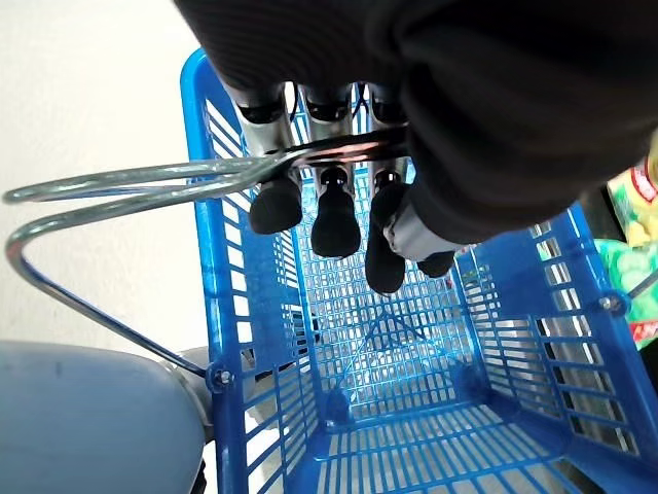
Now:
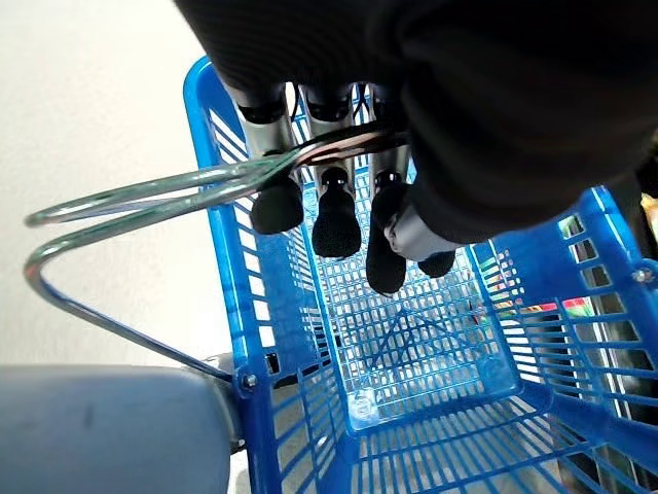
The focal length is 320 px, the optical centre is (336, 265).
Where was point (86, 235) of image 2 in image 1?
moved
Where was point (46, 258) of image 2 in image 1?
moved
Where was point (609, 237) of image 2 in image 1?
moved
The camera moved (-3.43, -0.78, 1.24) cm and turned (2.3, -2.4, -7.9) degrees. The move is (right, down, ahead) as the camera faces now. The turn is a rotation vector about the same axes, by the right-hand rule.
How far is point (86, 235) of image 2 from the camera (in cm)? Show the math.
Match in image 1: it moved, so can't triangulate
Depth by eye ~ 10.5 cm
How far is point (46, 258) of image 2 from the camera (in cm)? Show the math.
Match in image 1: it moved, so can't triangulate
Depth by eye ~ 11.0 cm
